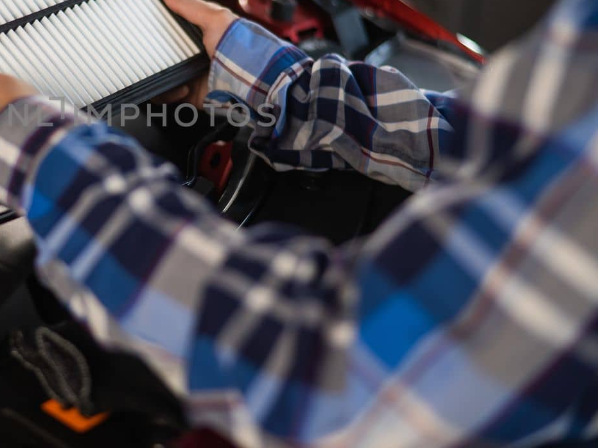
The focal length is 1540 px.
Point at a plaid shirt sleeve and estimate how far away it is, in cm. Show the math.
Position in the image: (331, 108)
Opposite edges: (212, 63), (440, 151)
Size in the image = sqrt((440 - 212)^2 + (151 - 63)^2) = 244 px
Actual size: about 20.8 cm
Distance from the camera = focal length * actual size / size in the image = 1540 * 20.8 / 244 = 131.3 cm
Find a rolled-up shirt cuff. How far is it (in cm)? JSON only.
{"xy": [20, 146], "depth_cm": 105.5}
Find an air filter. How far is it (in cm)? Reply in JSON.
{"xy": [34, 4], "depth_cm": 125.9}
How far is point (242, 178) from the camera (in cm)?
129.3
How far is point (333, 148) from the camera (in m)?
1.320
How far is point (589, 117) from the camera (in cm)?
90.0
